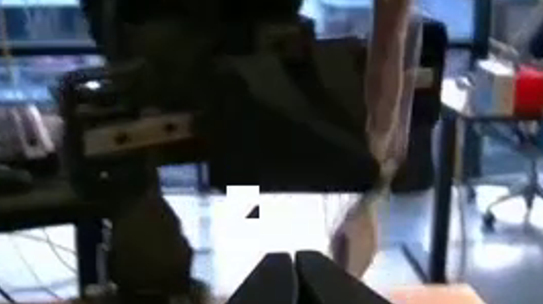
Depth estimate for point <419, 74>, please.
316 mm
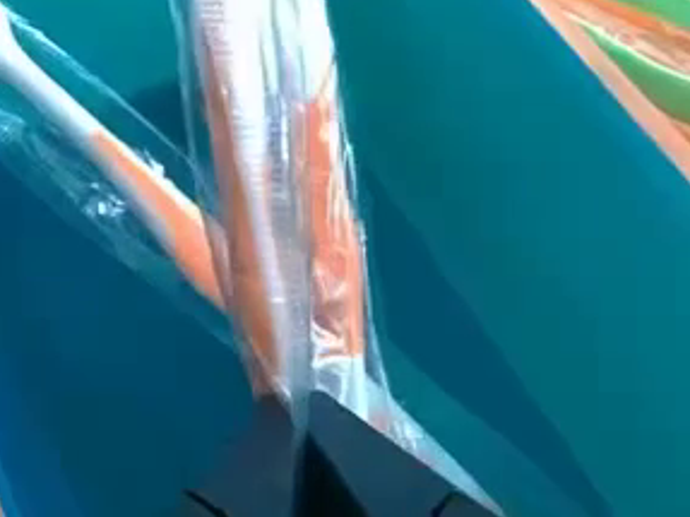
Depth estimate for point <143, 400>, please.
165 mm
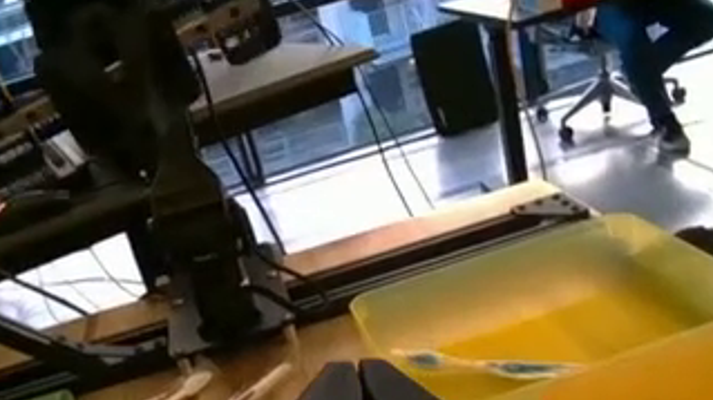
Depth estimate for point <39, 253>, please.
1002 mm
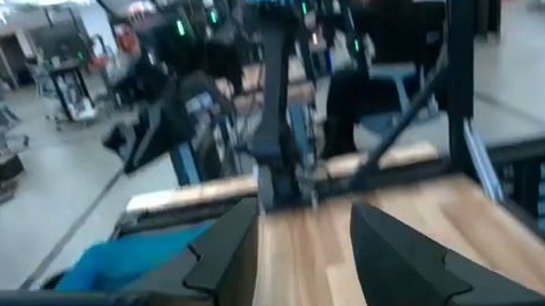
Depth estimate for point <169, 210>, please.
836 mm
